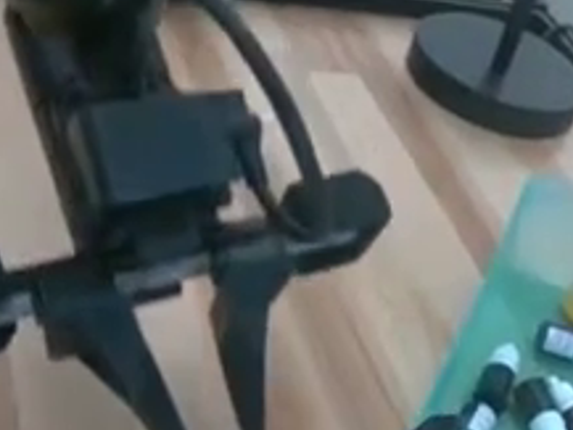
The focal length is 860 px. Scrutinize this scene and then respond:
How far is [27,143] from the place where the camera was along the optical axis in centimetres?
53.7

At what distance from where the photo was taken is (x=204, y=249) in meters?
0.353

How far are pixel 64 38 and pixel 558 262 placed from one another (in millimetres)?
314

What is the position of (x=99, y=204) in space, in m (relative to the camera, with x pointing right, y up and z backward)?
(-0.061, 0.003, -0.315)

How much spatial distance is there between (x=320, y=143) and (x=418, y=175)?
7.0cm

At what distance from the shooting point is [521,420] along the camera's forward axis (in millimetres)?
431

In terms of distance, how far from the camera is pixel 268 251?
13.90 inches

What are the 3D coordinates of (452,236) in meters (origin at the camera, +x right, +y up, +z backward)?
(0.107, -0.013, -0.551)

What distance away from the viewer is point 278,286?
0.357m

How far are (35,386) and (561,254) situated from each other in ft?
0.993

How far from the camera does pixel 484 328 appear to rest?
48.3 cm

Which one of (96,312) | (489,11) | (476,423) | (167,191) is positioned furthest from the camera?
(489,11)

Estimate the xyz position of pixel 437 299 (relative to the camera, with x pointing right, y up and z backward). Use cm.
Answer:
(8.8, -4.9, -49.8)

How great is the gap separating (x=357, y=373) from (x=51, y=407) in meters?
0.142

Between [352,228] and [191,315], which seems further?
[191,315]

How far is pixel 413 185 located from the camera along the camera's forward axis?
0.585 meters

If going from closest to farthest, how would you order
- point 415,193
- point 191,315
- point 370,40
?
point 191,315
point 415,193
point 370,40

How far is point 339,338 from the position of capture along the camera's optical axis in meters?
0.459

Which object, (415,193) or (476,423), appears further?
(415,193)

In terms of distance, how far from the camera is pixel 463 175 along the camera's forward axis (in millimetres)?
612

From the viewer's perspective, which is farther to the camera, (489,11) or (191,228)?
(489,11)

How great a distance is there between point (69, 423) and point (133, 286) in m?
0.085

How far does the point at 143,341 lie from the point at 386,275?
201 millimetres
